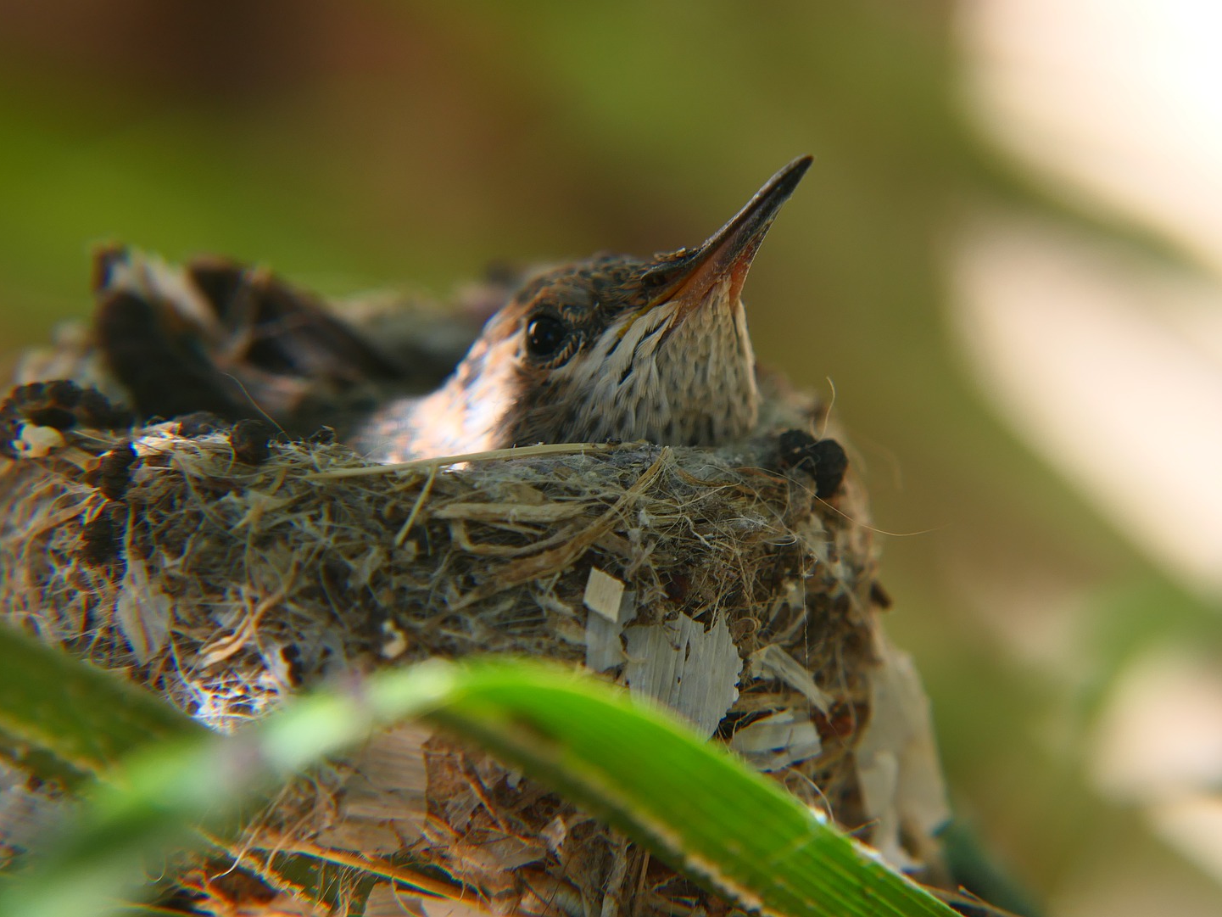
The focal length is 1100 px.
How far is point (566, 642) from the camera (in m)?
0.039
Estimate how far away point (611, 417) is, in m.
0.051
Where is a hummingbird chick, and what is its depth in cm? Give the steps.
Location: (605, 355)
Opposite edges: (364, 453), (810, 163)
Size in pixels = √((810 − 364)² + (453 − 163)²) = 532 px
Physical size ≈ 2.5 cm
Distance from the camera = focal length × physical size / size in pixels = 1100 × 2.5 / 532 = 5.2 cm
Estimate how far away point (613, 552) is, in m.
0.041
